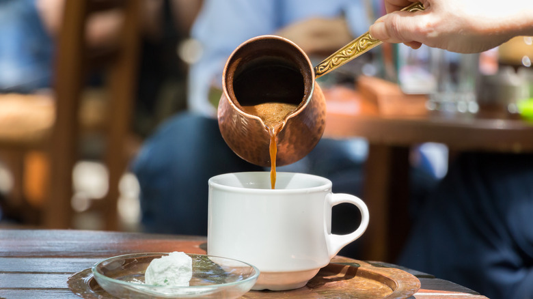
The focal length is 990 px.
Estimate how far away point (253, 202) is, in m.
0.65
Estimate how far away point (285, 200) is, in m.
0.65
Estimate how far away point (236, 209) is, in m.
0.65
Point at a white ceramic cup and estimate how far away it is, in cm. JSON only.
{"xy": [277, 225], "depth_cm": 64.8}
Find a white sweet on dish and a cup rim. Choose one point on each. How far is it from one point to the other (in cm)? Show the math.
White sweet on dish: at (170, 270), depth ~ 62.0 cm
Cup rim: at (268, 190), depth ~ 64.5 cm
Offset across the image ~ 7.8 cm
Depth offset = 64.5 - 62.0 = 2.5 cm
Straight-line distance = sqrt(offset across the image**2 + depth offset**2) = sqrt(7.8**2 + 2.5**2) = 8.2 cm
